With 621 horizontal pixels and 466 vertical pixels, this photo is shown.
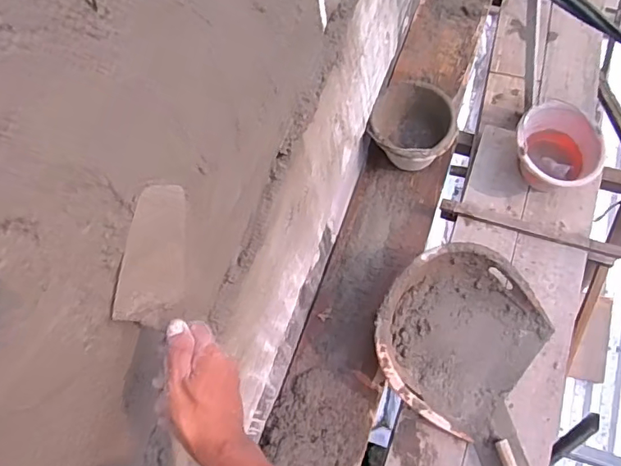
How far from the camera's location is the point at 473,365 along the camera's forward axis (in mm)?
1297

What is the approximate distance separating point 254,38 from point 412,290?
2.773 ft

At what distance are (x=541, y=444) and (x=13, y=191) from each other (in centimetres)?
125.1

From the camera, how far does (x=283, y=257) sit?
3.193ft

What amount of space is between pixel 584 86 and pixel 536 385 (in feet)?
3.340

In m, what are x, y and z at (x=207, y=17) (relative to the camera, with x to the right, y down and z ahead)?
(-0.098, -0.219, 0.562)

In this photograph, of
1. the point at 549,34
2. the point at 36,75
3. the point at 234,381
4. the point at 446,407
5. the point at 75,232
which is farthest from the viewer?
the point at 549,34

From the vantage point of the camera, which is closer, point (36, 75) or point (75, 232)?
point (36, 75)

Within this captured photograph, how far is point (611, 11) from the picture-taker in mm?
2348

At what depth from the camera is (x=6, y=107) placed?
37.6 cm

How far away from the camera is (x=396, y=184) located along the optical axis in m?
1.586

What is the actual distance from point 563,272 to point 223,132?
3.620ft

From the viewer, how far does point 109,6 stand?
0.435m

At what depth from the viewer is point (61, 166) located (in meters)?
0.437

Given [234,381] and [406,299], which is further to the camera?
[406,299]

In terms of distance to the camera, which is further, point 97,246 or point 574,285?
point 574,285

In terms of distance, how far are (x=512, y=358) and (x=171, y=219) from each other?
1031 mm

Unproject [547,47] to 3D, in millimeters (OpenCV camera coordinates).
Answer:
(827, -650, 1688)

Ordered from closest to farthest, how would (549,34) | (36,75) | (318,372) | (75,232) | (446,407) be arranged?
(36,75) < (75,232) < (446,407) < (318,372) < (549,34)

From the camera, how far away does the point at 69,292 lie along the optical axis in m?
0.480

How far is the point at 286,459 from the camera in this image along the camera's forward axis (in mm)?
1247

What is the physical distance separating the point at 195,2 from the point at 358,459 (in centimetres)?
111.8

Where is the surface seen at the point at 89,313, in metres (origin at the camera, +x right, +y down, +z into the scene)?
(-0.190, 0.073, 0.510)
